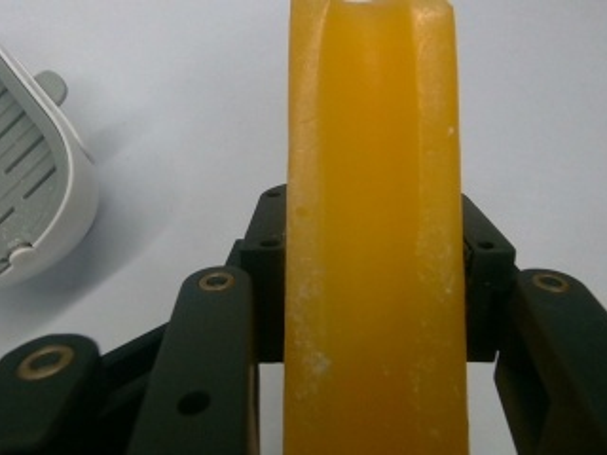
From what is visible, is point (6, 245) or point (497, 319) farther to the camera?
point (6, 245)

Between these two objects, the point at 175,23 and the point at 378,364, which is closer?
the point at 378,364

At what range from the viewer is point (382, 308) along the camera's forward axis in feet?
0.232

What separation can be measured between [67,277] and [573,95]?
0.303 metres

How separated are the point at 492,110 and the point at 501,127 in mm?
12

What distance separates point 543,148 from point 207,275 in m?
0.222

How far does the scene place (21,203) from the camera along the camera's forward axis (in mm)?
190

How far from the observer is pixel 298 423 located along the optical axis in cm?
7.0

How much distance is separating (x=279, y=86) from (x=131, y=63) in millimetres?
90

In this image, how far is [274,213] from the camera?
0.331 ft

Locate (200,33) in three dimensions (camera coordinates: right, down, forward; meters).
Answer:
(-0.063, -0.120, 0.257)

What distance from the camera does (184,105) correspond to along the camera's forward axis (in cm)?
24.2

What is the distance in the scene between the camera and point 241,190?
0.738 feet

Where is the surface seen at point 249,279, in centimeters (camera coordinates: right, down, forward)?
(-1.0, 1.0, 7.9)

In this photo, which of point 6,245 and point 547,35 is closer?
point 6,245

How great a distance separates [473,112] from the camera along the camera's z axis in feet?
0.771

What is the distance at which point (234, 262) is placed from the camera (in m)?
0.091

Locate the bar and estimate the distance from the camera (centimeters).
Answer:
(372, 236), 7.3 centimeters
